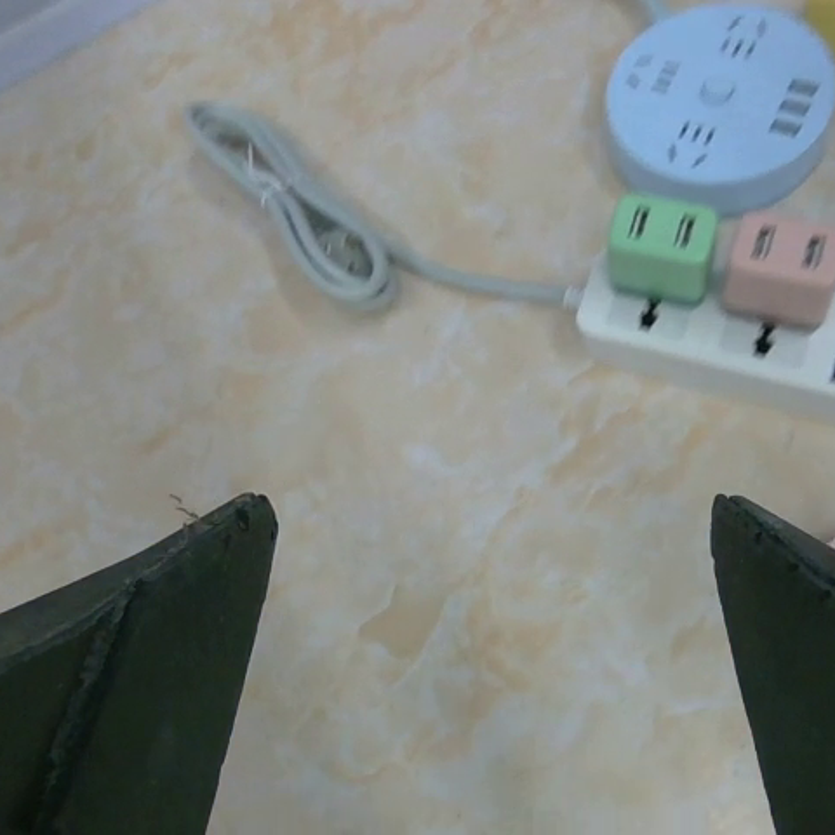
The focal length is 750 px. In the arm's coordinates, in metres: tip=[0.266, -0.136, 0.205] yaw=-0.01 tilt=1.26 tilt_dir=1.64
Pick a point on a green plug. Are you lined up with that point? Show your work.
Green plug: pixel (665, 230)
Where the gripper would land, going straight down: (595, 625)
Error right in the picture: about 0.042 m
Error up in the picture: about 0.136 m
Picture right, in the arm's axes = (cos(yaw), sin(yaw)) = (cos(-0.01), sin(-0.01)) = (1.000, -0.010)
Picture up, in the arm's axes = (-sin(yaw), cos(yaw)) = (0.010, 1.000)
Move = error right * picture right + error up * picture up = 0.042 * (1.000, -0.010) + 0.136 * (0.010, 1.000) = (0.043, 0.136) m
New position = tip + move = (0.266, -0.136) + (0.043, 0.136) = (0.309, 0.000) m
Length of the move = sqrt(0.043^2 + 0.136^2) = 0.143 m
Lined up (within 0.02 m)? 0.143 >= 0.02, so no
